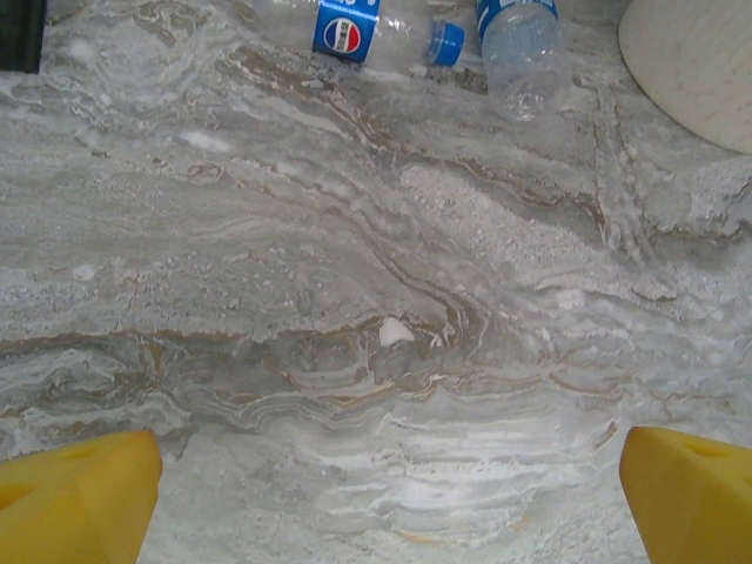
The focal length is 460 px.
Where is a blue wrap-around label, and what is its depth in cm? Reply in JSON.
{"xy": [346, 24], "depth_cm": 32.7}
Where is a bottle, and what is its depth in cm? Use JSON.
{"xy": [525, 65], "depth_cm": 34.3}
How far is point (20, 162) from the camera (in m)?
0.272
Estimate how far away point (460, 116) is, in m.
0.372
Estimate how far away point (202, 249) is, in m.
0.276
